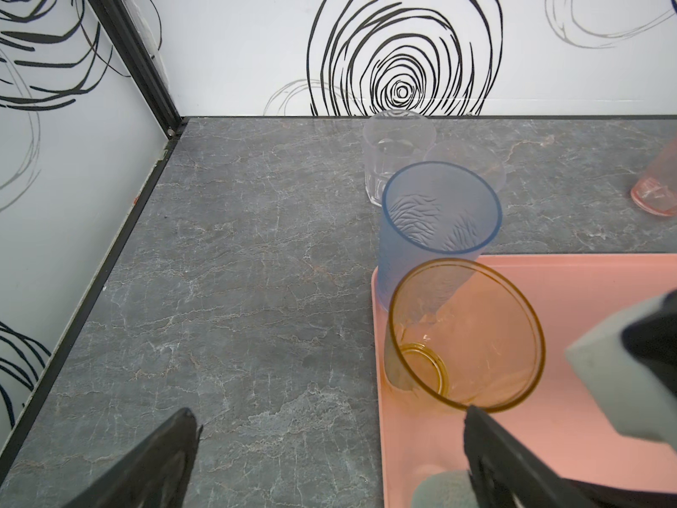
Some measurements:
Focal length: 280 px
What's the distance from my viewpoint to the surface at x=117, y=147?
0.444 m
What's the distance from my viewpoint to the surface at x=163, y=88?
0.503 m
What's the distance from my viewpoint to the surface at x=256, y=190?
0.419 m
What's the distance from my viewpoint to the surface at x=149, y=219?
0.394 m
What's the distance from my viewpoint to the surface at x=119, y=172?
0.446 m
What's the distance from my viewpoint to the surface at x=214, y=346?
0.302 m
